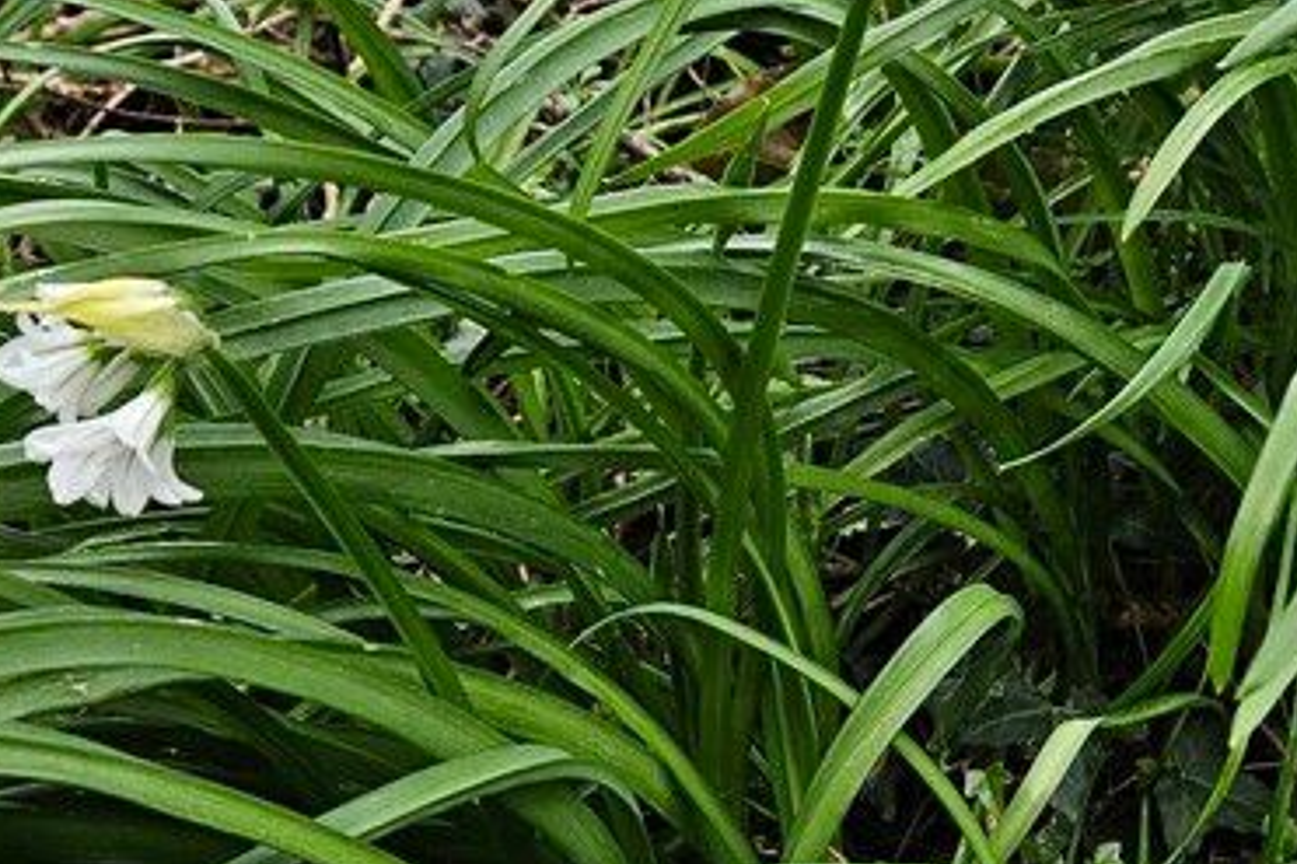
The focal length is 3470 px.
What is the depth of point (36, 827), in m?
0.609
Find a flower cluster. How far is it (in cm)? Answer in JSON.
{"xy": [96, 386], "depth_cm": 57.7}
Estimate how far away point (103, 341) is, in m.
0.575
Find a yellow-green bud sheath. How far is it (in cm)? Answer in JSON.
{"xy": [120, 316], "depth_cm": 56.3}
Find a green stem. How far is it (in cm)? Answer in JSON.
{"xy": [784, 264], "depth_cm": 58.9}
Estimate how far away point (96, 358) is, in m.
0.578
